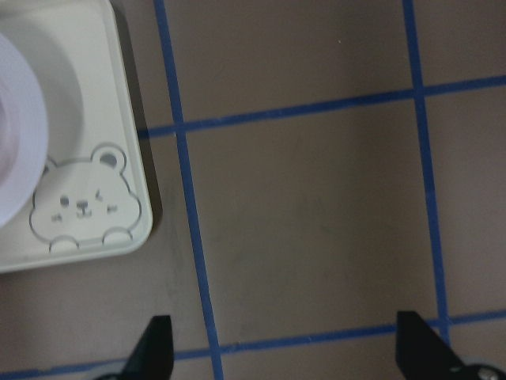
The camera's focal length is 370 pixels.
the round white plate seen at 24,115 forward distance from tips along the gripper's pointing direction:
0.206 m
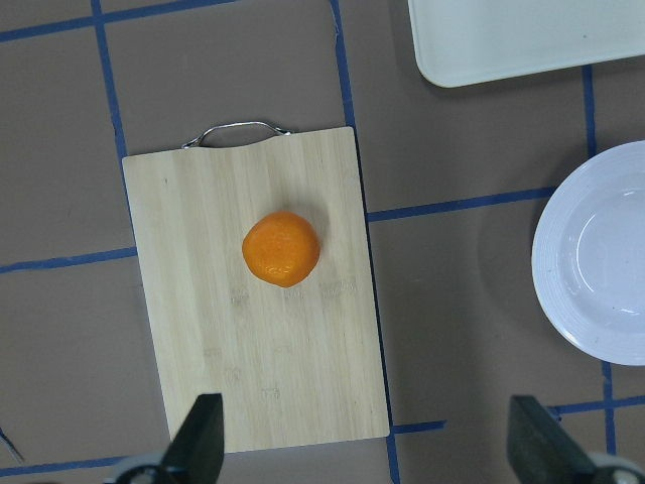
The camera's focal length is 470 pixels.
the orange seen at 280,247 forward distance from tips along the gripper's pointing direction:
0.273 m
